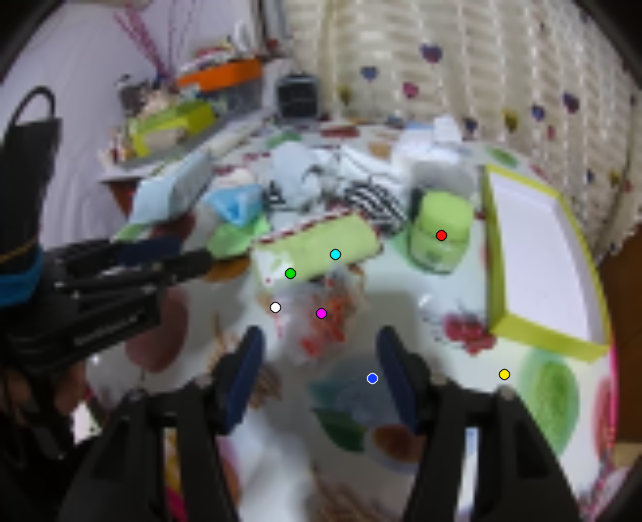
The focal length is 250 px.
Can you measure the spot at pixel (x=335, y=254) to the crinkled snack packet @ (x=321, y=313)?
about 2.1 inches

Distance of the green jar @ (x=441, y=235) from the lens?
about 7.0 inches

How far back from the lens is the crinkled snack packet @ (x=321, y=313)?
about 7.0 inches

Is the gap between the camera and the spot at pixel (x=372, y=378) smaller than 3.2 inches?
no

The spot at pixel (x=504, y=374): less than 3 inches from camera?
no

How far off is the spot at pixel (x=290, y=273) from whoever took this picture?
about 7.7 inches

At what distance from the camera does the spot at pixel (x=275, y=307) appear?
about 7.1 inches

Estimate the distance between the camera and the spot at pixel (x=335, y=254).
about 8.1 inches

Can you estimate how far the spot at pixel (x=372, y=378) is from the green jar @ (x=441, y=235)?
about 4.8 inches

